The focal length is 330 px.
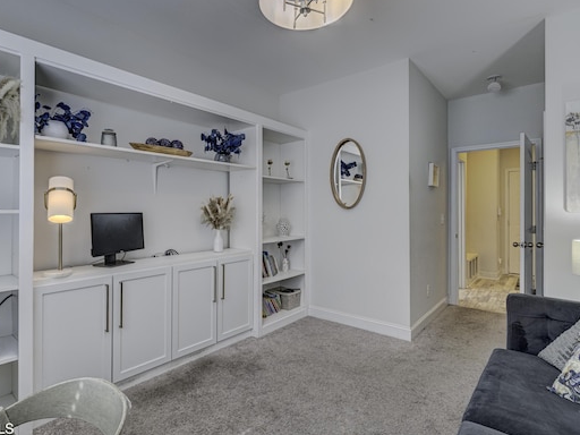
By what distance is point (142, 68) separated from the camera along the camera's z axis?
2.82 m

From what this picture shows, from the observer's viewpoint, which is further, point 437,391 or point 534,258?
point 534,258

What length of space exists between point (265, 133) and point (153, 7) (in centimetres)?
160

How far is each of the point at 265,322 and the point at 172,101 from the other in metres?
2.33

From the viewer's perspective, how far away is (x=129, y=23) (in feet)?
8.48

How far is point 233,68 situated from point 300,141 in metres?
1.13

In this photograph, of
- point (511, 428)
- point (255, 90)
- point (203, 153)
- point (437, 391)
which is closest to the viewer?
point (511, 428)

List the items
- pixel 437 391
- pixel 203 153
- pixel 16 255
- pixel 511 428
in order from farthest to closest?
pixel 203 153 → pixel 437 391 → pixel 16 255 → pixel 511 428

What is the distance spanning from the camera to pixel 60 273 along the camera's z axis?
2.05m

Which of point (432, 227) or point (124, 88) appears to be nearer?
point (124, 88)

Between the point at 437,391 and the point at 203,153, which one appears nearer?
the point at 437,391

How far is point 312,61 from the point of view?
3.34 m

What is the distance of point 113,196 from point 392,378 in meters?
2.61

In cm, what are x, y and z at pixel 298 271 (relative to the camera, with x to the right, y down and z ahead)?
(9, 65, 405)

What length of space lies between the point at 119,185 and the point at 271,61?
6.26 feet

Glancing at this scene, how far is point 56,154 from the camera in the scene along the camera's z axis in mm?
2275

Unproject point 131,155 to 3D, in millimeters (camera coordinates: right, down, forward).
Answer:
(-1252, -489, 2552)

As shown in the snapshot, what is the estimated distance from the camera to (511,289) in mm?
5425

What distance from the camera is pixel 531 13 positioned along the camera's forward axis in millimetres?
2564

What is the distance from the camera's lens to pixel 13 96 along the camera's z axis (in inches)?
68.0

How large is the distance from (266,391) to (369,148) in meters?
2.53

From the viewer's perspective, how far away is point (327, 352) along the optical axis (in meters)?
3.04

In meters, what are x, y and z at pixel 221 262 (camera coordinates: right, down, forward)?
(-0.63, 0.40, 2.99)
